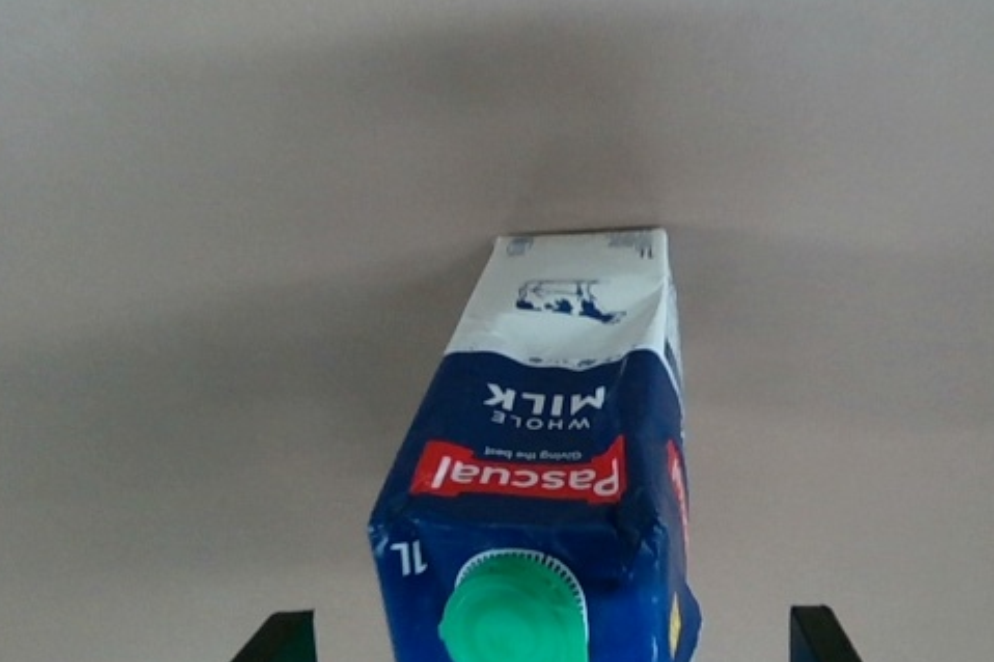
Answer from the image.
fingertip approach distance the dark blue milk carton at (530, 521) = 0.021 m
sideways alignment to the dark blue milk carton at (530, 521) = 0.006 m to the left
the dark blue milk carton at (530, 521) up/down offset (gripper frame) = 0.013 m up
